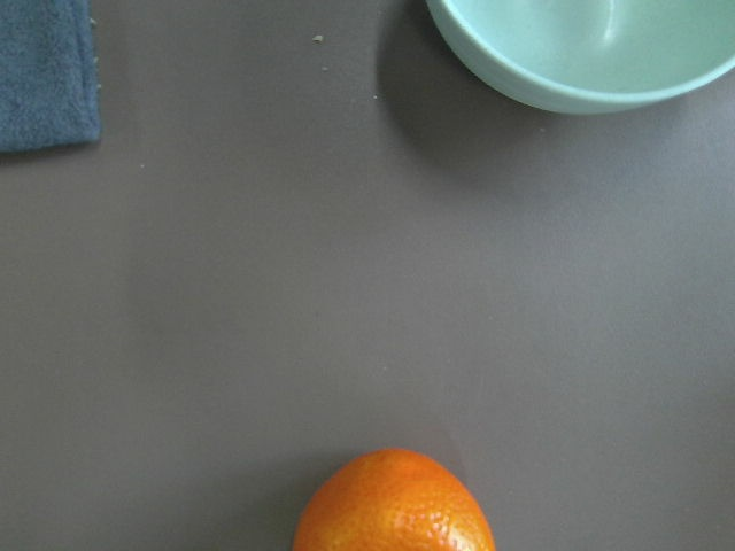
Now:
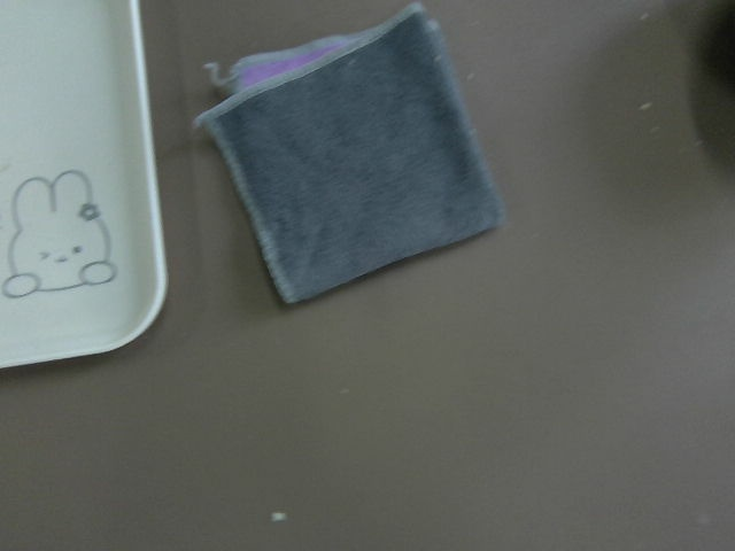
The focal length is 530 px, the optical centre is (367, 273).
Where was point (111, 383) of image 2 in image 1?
out of view
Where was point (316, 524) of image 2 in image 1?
out of view
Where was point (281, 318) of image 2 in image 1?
out of view
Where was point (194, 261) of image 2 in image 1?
out of view
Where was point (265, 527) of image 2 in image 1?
out of view
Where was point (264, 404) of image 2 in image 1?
out of view
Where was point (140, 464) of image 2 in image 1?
out of view
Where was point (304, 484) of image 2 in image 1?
out of view
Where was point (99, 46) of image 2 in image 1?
out of view
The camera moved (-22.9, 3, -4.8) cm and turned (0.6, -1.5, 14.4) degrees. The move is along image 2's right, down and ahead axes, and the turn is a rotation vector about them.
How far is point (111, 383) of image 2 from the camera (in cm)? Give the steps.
Same point in image 1: out of view, so can't triangulate
Depth: about 27.9 cm
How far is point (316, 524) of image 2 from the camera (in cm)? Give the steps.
Same point in image 1: out of view, so can't triangulate
Depth: about 27.0 cm
